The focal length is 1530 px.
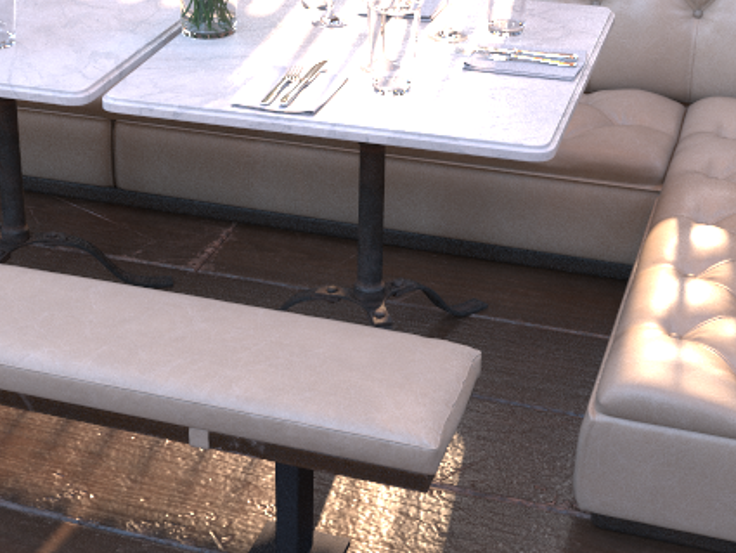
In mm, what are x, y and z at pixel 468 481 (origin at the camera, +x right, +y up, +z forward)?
(177, -367, 2830)

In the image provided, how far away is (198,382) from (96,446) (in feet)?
2.02

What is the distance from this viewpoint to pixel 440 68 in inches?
111

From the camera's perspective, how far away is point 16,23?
3026mm

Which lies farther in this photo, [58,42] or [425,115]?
[58,42]

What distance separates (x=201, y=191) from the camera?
3730 millimetres

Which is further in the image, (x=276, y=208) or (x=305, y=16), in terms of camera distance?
(x=276, y=208)

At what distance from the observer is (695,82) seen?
3765 mm

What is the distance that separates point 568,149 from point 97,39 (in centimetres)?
111

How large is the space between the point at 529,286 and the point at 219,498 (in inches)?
41.4

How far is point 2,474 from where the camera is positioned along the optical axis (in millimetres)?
2793

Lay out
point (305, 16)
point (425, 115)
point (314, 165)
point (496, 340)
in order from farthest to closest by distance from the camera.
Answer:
point (314, 165), point (496, 340), point (305, 16), point (425, 115)

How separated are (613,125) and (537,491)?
3.47ft

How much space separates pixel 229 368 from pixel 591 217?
4.35 ft

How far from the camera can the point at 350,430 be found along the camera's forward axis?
89.4 inches

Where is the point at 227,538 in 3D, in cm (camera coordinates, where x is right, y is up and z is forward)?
(-24, -45, 265)

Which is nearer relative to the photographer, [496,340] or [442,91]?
[442,91]

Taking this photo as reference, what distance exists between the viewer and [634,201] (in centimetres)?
343

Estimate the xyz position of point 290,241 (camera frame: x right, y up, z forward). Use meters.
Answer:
(-0.19, 0.08, 3.69)

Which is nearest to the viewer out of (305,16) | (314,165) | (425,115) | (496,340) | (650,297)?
(425,115)

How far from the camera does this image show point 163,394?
7.69 ft

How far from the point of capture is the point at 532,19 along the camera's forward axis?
3074mm

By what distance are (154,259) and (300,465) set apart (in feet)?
4.47
